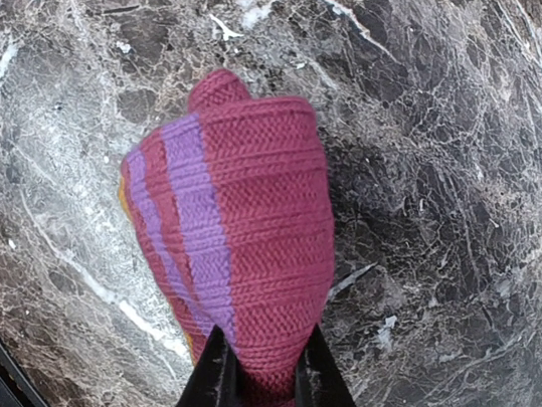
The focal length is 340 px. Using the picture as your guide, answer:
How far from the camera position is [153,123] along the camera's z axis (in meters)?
0.136

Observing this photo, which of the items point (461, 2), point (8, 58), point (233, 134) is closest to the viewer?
point (233, 134)

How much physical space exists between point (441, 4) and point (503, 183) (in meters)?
0.102

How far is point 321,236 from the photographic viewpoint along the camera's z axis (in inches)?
2.84

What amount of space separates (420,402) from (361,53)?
18.5cm

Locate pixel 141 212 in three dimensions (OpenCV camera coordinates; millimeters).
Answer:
(-32, 2, 81)

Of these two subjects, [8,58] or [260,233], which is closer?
[260,233]

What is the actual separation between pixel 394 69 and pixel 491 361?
0.175m

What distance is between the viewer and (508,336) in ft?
0.540

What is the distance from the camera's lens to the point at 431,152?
0.499 feet

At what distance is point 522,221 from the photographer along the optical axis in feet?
0.530

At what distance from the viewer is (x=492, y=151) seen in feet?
0.514

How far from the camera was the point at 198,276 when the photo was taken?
6.9 cm

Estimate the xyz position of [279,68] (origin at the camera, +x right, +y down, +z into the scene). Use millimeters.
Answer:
(4, -58, 142)

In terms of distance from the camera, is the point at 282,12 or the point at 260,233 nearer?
the point at 260,233

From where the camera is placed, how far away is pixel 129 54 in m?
0.133

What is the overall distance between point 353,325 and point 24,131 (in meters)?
0.178

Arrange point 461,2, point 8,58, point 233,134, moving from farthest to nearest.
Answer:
point 461,2 > point 8,58 > point 233,134

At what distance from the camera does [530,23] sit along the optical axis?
0.522 ft

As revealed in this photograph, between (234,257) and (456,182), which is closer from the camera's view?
(234,257)

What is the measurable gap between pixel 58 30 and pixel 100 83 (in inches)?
1.55

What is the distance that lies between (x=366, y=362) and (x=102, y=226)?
0.455 ft

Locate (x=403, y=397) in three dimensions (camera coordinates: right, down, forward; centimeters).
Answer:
(7.3, 10.4, 15.7)
